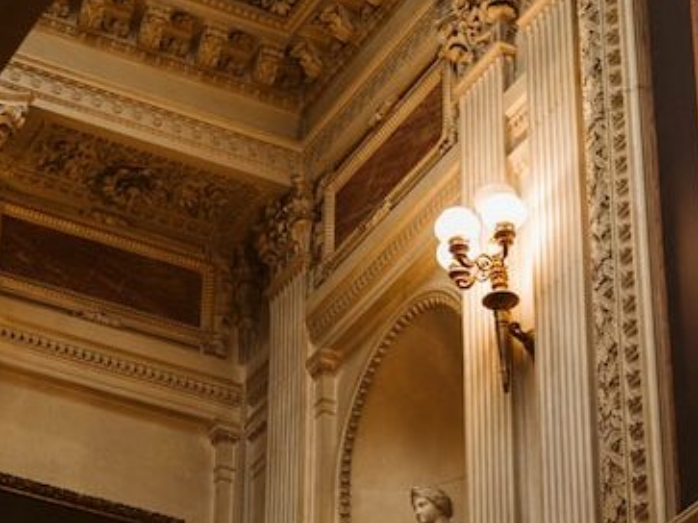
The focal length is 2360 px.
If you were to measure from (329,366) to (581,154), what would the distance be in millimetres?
2514

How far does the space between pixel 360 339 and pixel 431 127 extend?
3.66 ft

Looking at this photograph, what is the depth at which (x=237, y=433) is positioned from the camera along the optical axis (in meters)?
12.7

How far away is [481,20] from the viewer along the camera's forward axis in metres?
11.0

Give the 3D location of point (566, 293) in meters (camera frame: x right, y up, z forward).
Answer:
(0.88, -0.13, 9.63)

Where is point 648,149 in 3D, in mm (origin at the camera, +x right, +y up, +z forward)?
(1203, 451, 9492)

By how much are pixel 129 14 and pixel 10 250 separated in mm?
1418

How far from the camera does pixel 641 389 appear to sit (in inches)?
351

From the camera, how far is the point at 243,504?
12440 millimetres

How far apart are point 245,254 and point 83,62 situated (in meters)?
1.41

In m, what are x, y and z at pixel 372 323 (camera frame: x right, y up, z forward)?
(0.11, -0.31, 11.61)

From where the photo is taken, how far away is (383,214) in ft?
38.1

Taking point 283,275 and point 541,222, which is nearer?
point 541,222

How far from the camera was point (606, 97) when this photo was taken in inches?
385

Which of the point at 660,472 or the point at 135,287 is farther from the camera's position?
the point at 135,287

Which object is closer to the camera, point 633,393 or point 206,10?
point 633,393

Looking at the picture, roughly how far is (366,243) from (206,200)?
1494 mm

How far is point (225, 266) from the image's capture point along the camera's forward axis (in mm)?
13179

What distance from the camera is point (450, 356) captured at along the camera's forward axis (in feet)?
38.6

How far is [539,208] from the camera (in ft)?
32.8

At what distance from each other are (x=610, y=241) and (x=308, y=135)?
3743mm
